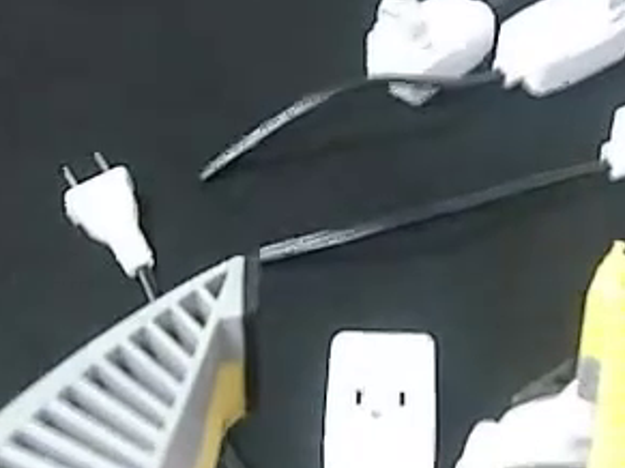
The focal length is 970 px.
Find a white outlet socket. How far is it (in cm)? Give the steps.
Pixel: (379, 430)
Edge pixels: (323, 442), (437, 442)
Apparent size = 437 - 323 = 114 px
Physical size ≈ 3.1 cm
Distance = focal length * physical size / apparent size = 970 * 3.1 / 114 = 26.4 cm
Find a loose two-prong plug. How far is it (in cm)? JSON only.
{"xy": [104, 211], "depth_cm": 33.2}
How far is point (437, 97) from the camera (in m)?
0.375
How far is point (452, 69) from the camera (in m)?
0.375
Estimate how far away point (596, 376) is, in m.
0.118
